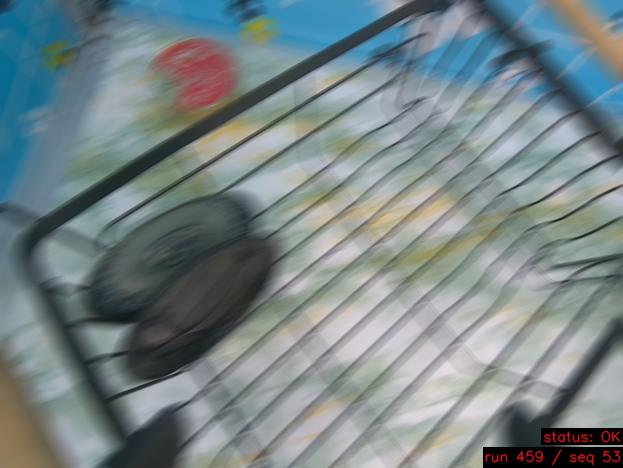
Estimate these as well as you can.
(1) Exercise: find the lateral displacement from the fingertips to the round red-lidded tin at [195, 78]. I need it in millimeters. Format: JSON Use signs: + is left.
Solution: {"left_mm": 170}
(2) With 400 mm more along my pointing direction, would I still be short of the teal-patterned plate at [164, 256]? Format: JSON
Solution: {"result": false}
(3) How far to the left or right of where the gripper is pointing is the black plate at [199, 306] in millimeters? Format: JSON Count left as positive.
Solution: {"left_mm": 120}
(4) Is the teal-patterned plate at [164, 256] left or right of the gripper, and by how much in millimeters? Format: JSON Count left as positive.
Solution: {"left_mm": 152}
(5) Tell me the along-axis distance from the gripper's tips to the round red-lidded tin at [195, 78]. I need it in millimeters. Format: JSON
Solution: {"result_mm": 362}
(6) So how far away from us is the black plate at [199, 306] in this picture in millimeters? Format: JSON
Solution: {"result_mm": 279}
